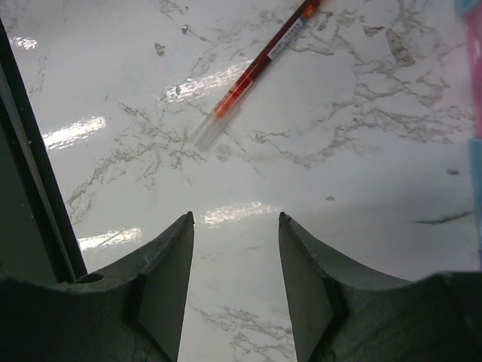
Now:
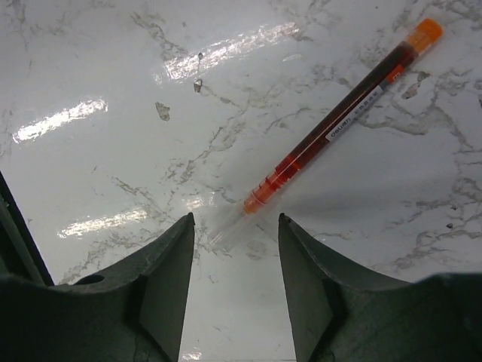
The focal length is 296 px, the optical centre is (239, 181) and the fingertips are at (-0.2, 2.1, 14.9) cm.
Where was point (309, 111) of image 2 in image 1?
[258, 43]
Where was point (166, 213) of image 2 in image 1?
[157, 128]
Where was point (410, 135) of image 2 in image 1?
[324, 55]
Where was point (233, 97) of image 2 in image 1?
[208, 36]
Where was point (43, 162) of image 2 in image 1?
[67, 94]
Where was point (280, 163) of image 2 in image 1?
[239, 78]
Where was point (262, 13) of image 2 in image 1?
out of view
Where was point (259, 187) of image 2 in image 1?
[225, 97]
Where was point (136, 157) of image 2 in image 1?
[138, 86]
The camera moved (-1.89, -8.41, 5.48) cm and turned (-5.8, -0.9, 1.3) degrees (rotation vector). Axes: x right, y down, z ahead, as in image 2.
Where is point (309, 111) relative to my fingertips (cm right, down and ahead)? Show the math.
Same point in image 1: (258, 43)
Lens distortion: small
With the camera's turn undone = (258, 43) rotated by (5.8, 0.9, -1.3) degrees = (260, 4)
Shift in y = 4 − 111 = -107 px
Pixels from centre = 4 − 181 = -177 px
Depth = (focal length × move down − pixels from centre × move ahead) / shift = (296 × (-8.41) − (-177) × 5.48) / (-107) = (-2489.36 − (-969.96)) / (-107) = -1519.4 / (-107) = 14.2 cm
Right of the camera = (x − centre x) × depth / focal length = (309 − 239) × 14.2 / 296 = 3.4 cm
Down from the camera = (y − centre y) × depth / focal length = (111 − 181) × 14.2 / 296 = -3.4 cm
Offset = (right, down, depth) − fingertips = (3.4, -3.4, 14.2) − (-0.2, 2.1, 14.9) = (3.6, -5.5, -0.7) cm
Between the fingers? no
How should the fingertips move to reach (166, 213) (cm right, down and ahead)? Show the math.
Same point in image 1: (157, 128)
Lens distortion: small
With the camera's turn undone = (157, 128) rotated by (5.8, 0.9, -1.3) degrees = (159, 99)
Shift in y = 99 − 213 = -114 px
Pixels from centre = 99 − 181 = -82 px
Depth = (focal length × move down − pixels from centre × move ahead) / shift = (296 × (-8.41) − (-82) × 5.48) / (-114) = (-2489.36 − (-449.36)) / (-114) = -2040 / (-114) = 17.9 cm
Right of the camera = (x − centre x) × depth / focal length = (166 − 239) × 17.9 / 296 = -4.4 cm
Down from the camera = (y − centre y) × depth / focal length = (213 − 181) × 17.9 / 296 = 1.9 cm
Offset = (right, down, depth) − fingertips = (-4.4, 1.9, 17.9) − (-0.2, 2.1, 14.9) = (-4.2, -0.2, 3.0) cm
Between the fingers? no
